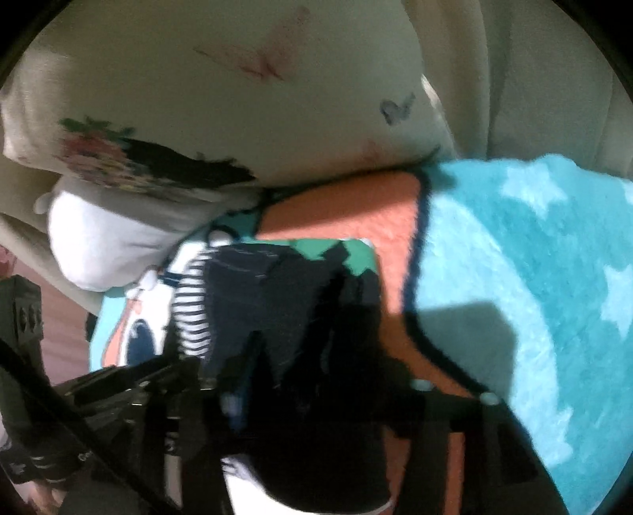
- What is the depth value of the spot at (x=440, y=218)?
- About 0.133 metres.
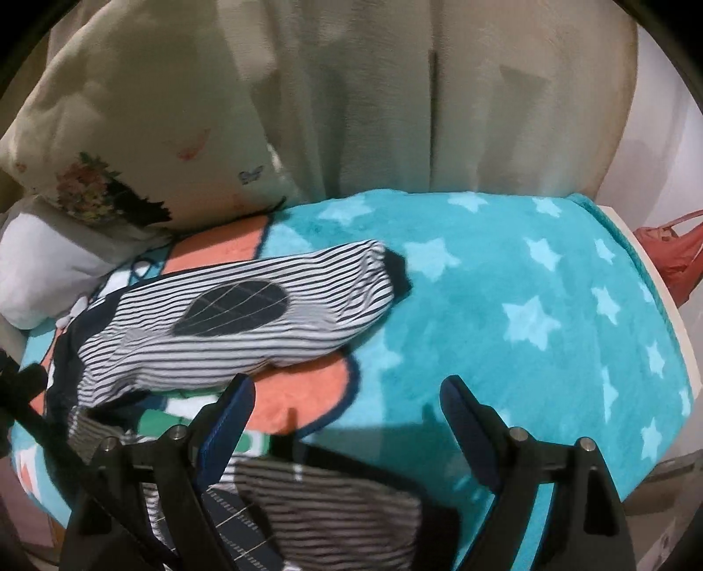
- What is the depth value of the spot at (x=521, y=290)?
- About 0.221 metres.
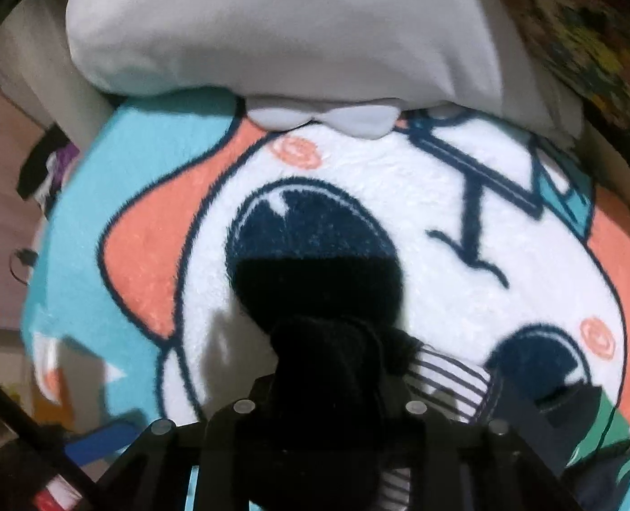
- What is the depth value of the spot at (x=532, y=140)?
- About 0.146 metres.
